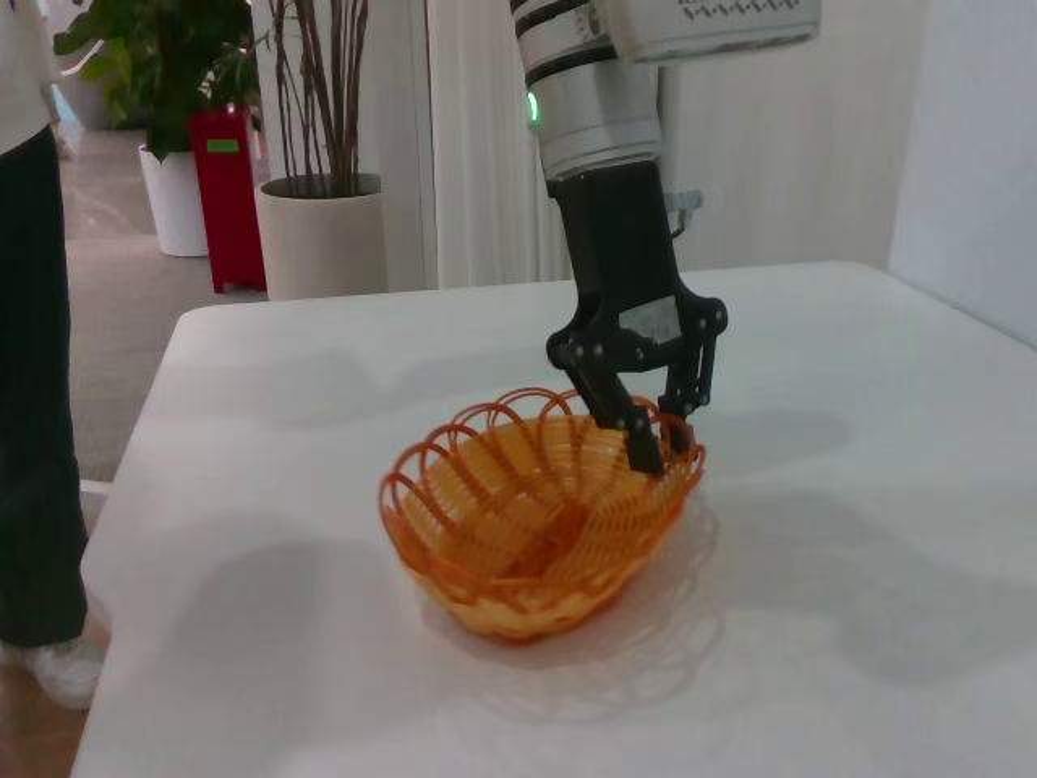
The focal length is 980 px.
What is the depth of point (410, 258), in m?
2.070
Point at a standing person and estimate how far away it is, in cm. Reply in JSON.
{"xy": [34, 371], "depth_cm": 124.1}
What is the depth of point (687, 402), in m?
0.427
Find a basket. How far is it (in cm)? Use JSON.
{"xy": [486, 543], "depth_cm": 43.5}
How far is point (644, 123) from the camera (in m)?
0.392
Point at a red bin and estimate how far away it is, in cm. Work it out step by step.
Position in the image: (227, 195)
Edge pixels: (217, 107), (235, 286)
Apparent span = √((235 − 217)² + (286 − 107)²) = 180 px
True span ≈ 55.3 cm
Distance = focal length × true span ÷ apparent span = 980 × 55.3 ÷ 180 = 301.1 cm
